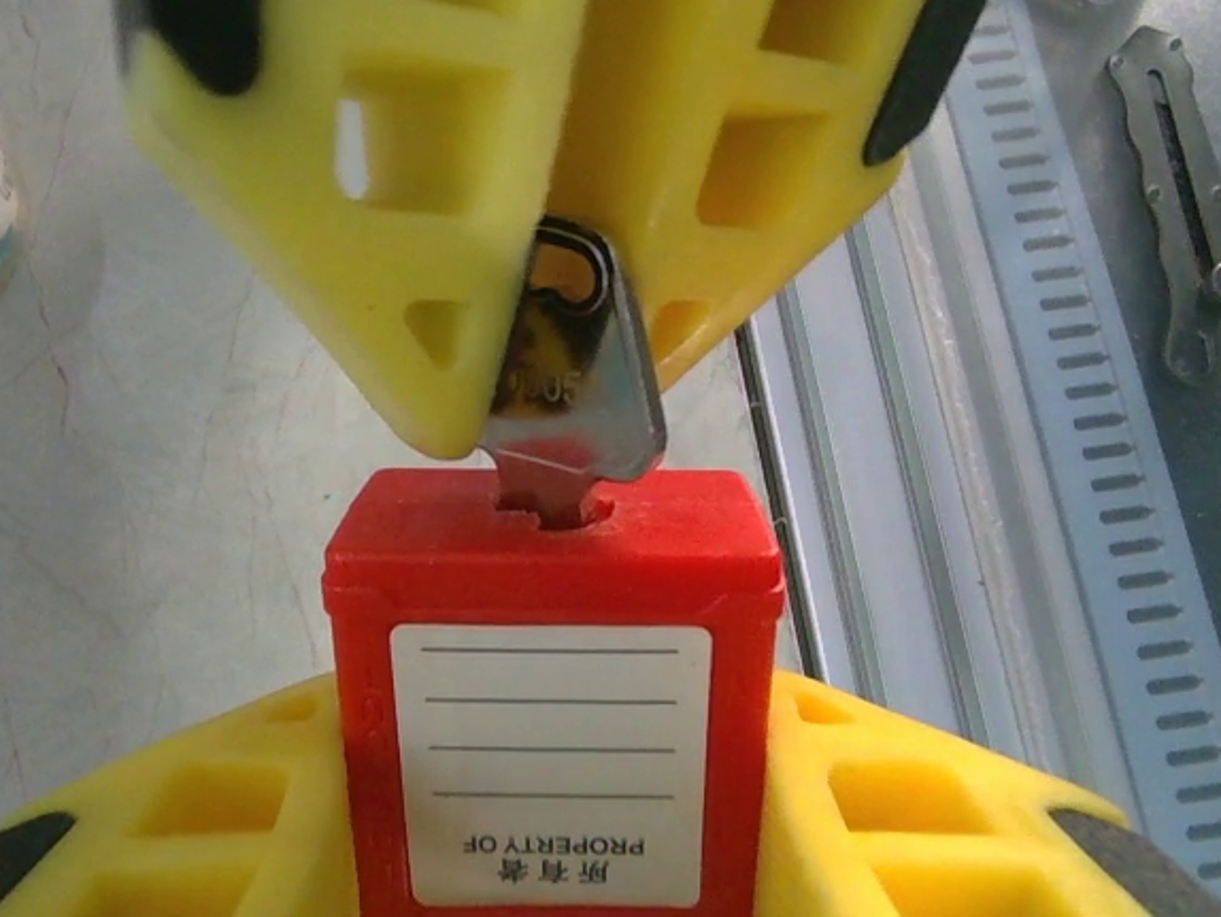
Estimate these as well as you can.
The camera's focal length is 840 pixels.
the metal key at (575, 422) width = 1.2 cm
